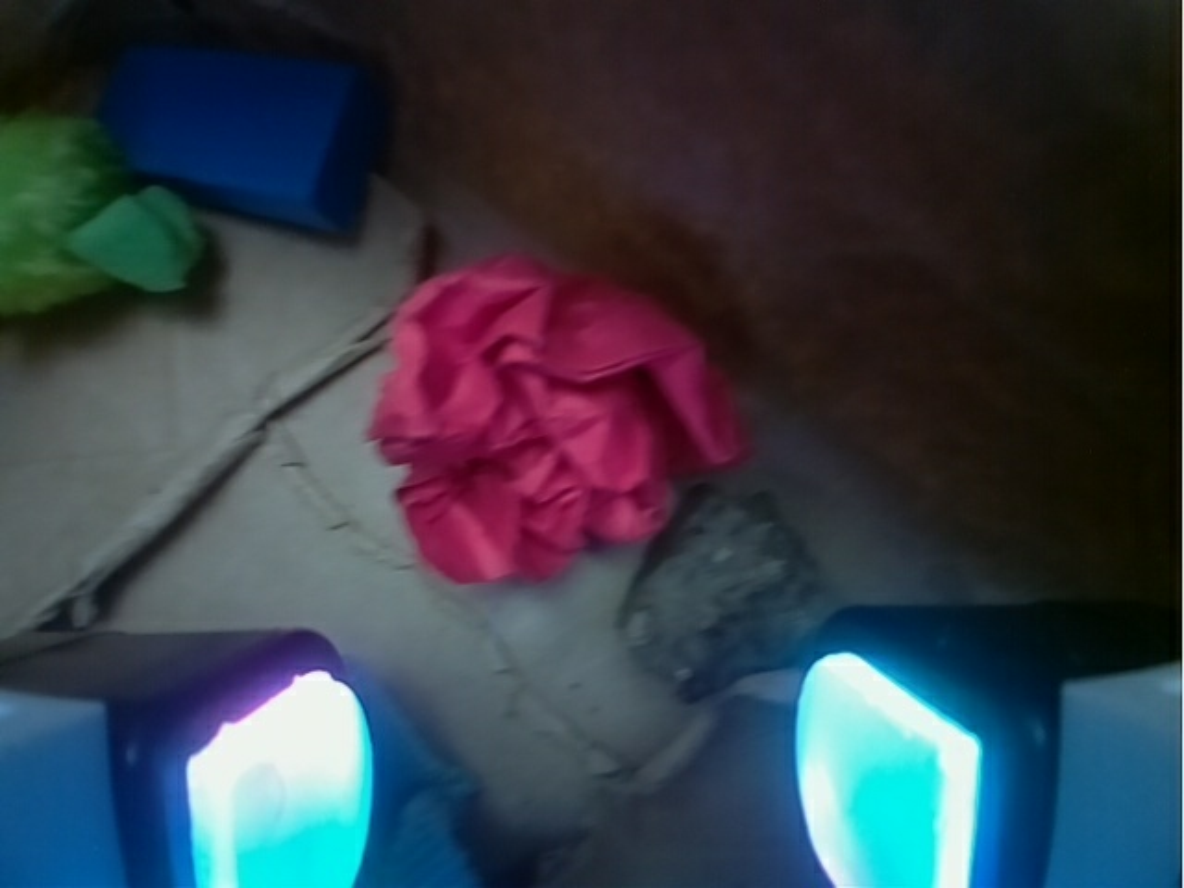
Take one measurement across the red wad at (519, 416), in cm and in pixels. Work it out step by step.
Physical size ≈ 5.0 cm
Endpoints: (396, 465), (702, 344)
Apparent size = √((702 − 396)² + (465 − 344)²) = 329 px
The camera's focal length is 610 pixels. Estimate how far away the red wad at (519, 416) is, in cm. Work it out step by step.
Depth = focal length × physical size ÷ apparent size = 610 × 5.0 ÷ 329 = 9.3 cm
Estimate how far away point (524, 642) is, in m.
0.126
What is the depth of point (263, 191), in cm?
11.6
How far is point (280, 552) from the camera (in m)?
0.127
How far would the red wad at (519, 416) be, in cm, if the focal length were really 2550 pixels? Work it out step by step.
Depth = focal length × physical size ÷ apparent size = 2550 × 5.0 ÷ 329 = 38.8 cm
